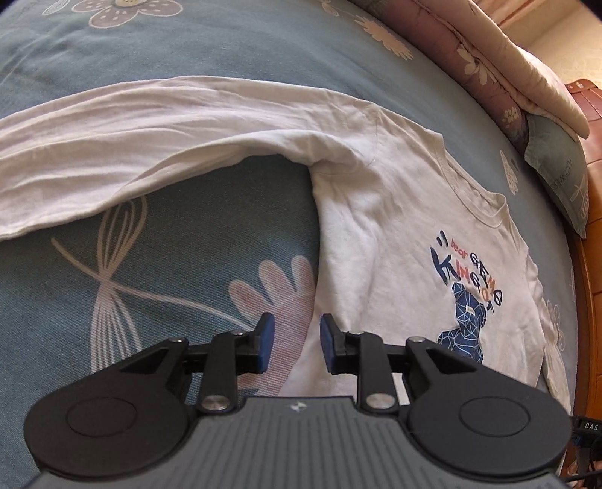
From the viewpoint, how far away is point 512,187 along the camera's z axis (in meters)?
0.453

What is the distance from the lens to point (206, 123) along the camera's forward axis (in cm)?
18.3

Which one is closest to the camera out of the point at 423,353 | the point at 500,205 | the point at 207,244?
the point at 423,353

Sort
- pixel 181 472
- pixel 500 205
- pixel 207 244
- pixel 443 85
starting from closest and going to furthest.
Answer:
1. pixel 181 472
2. pixel 207 244
3. pixel 500 205
4. pixel 443 85

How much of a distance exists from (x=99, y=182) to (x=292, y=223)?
0.445ft

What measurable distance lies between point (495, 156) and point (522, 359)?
409 mm

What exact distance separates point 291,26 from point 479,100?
595 millimetres

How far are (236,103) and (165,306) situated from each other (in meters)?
0.168

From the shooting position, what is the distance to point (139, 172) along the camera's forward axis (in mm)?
153

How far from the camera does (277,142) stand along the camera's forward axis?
0.608 ft

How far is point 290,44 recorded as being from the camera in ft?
0.893

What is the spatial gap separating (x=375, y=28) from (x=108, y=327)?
0.675m

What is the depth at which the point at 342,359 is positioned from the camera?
0.101m

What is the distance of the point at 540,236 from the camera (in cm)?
46.3

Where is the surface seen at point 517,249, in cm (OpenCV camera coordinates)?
(36.5, -0.6, 36.3)

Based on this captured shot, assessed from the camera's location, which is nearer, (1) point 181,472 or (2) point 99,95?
(1) point 181,472

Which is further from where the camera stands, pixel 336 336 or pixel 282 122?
pixel 282 122

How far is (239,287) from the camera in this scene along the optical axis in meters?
0.165

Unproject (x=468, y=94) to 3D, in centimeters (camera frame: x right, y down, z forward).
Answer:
(46.3, -43.4, 56.9)

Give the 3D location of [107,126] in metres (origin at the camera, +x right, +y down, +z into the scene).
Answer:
(-0.136, -0.091, 0.150)

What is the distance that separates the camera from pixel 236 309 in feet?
0.524

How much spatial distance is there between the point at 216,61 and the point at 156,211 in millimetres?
170

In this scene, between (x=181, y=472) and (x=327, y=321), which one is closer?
(x=181, y=472)
